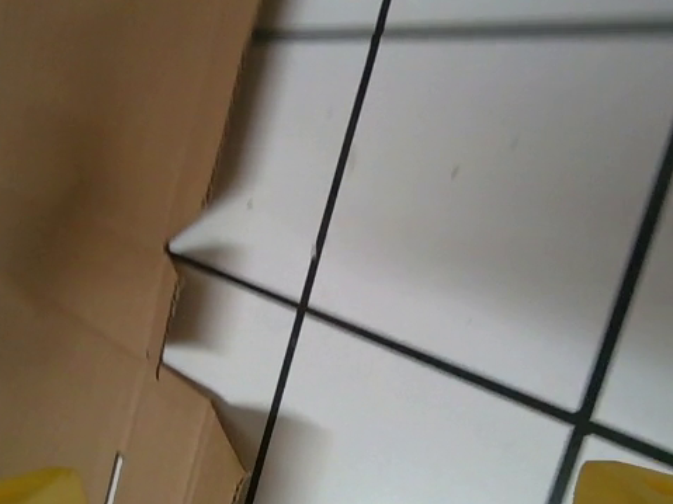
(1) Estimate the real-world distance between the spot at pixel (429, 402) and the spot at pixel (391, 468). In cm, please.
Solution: 2.5 centimeters
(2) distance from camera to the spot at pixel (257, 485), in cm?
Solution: 20.1 centimeters
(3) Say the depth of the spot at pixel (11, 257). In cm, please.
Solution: 35.9 centimeters
